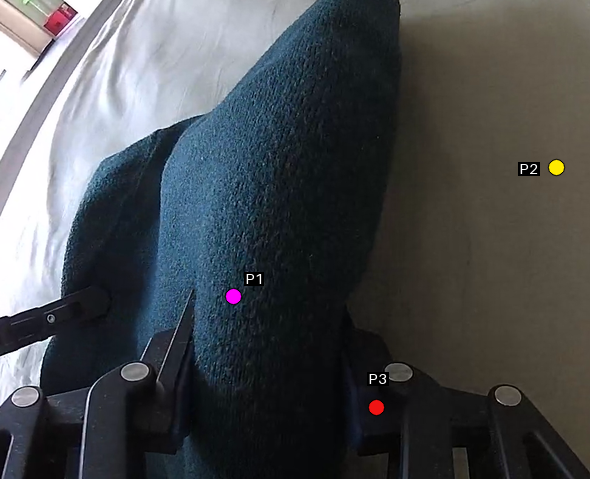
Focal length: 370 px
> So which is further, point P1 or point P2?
Point P2
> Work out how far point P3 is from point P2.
Approximately 13.4 centimeters
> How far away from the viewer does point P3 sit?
Approximately 7.2 centimeters
